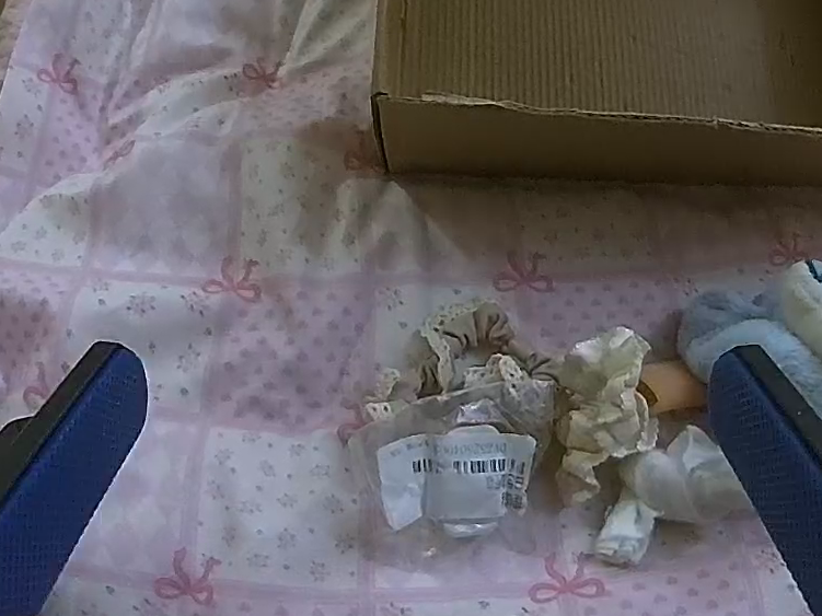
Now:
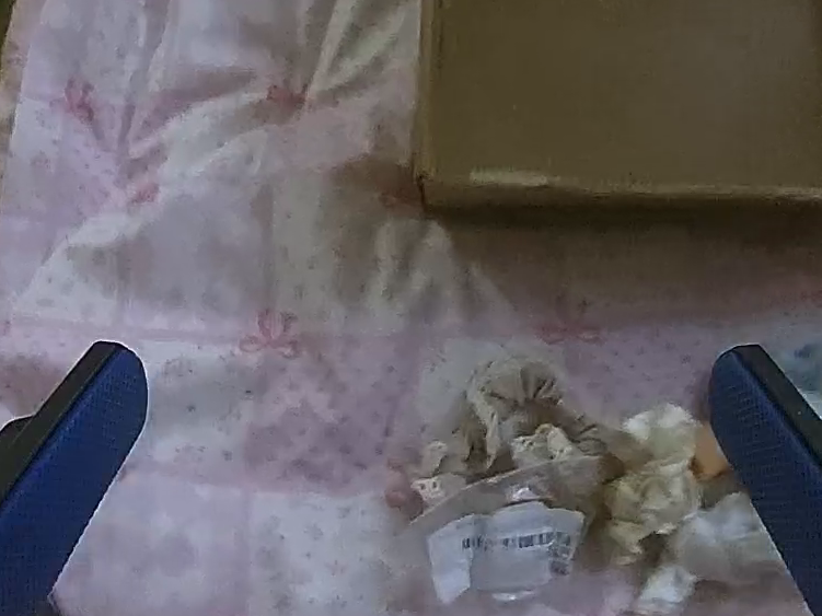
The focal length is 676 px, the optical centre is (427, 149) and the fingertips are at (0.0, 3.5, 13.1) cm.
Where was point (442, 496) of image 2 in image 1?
[392, 415]
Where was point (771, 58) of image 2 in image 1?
[718, 43]
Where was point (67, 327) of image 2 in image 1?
[37, 269]
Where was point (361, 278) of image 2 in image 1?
[322, 226]
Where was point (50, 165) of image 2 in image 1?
[34, 129]
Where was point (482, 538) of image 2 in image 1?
[433, 460]
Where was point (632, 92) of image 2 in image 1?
[583, 69]
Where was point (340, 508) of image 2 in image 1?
[294, 445]
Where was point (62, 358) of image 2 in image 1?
[31, 297]
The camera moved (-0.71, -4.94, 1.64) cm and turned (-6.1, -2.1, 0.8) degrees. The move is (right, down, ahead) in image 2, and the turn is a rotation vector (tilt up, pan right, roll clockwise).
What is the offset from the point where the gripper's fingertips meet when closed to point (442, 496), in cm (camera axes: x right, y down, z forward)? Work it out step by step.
In image 1: (392, 415)
Lens distortion: too large to triangulate
Estimated depth ≈ 20.7 cm
Right of the camera ≈ 0.5 cm
Down from the camera ≈ 11.7 cm
Offset = (right, down, depth) - fingertips = (0.5, 11.7, 20.7) - (0.0, 3.5, 13.1) = (0.5, 8.2, 7.6) cm
Between the fingers? no
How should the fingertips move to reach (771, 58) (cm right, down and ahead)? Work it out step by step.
In image 1: (718, 43)
Lens distortion: large, but it has little effect on this depth
Without the rotation = (718, 43) rotated by (6.1, 2.1, -0.8) degrees = (753, -39)
Shift in y = -39 - 58 = -97 px
Pixels from centre = -39 - 149 = -188 px
Depth = (focal length · move down - pixels from centre · move ahead) / shift = (676 · (-4.94) - (-188) · 1.64) / (-97) = (-3339.44 - (-308.32)) / (-97) = -3031.12 / (-97) = 31.2 cm
Right of the camera ≈ 17.6 cm
Down from the camera ≈ -4.6 cm
Offset = (right, down, depth) - fingertips = (17.6, -4.6, 31.2) - (0.0, 3.5, 13.1) = (17.6, -8.1, 18.1) cm
Between the fingers? no
